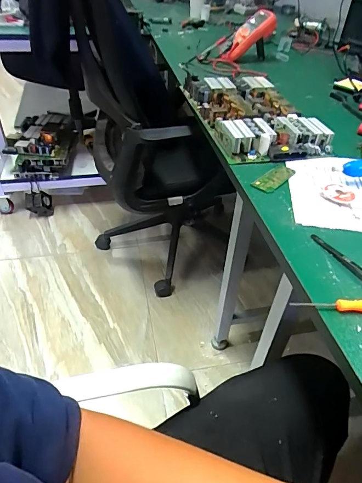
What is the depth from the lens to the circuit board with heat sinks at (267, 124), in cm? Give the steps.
Opposite edges: (185, 77), (330, 153)
Actual size parallel to the image plane ≈ 33.5 cm
Size in the image = √((330 - 185)² + (153 - 77)²) = 164 px
Focal length ≈ 350 px
Distance from the camera = focal length · actual size / size in the image = 350 · 33.5 / 164 = 71.5 cm
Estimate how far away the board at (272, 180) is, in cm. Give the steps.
Opposite edges: (258, 189), (289, 168)
Actual size parallel to the image plane ≈ 6.0 cm
Size in the image = √((289 - 258)² + (189 - 168)²) = 37 px
Distance from the camera = focal length · actual size / size in the image = 350 · 6.0 / 37 = 56.8 cm
